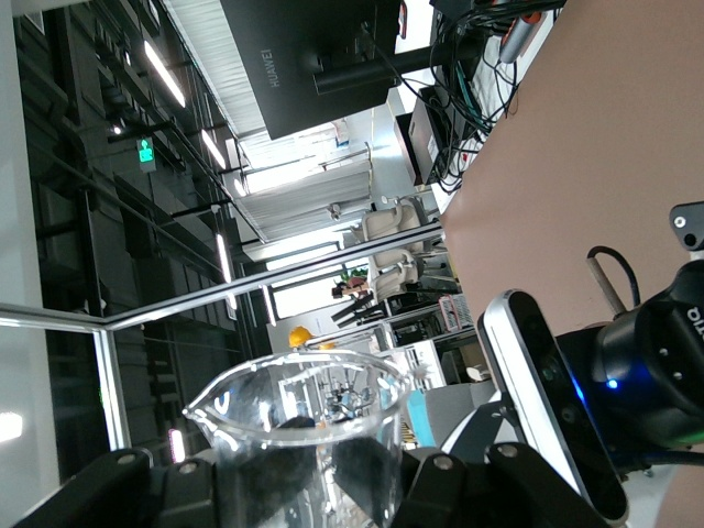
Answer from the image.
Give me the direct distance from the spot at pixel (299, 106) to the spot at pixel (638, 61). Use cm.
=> around 67.7 centimeters
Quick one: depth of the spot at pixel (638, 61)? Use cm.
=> around 46.0 centimeters
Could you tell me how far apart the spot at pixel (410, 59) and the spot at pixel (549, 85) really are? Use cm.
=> around 29.4 centimeters
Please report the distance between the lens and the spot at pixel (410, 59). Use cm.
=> around 82.0 centimeters
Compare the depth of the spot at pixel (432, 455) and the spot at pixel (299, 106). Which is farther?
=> the spot at pixel (299, 106)
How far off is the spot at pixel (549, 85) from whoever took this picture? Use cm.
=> around 62.9 centimeters
